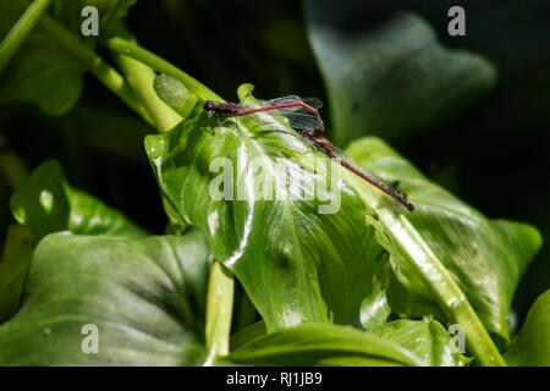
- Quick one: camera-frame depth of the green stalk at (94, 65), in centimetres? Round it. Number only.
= 30
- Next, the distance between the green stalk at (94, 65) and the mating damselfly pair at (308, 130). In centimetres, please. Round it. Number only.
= 6
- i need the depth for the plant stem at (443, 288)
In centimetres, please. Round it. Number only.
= 28
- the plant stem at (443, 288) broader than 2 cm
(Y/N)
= N
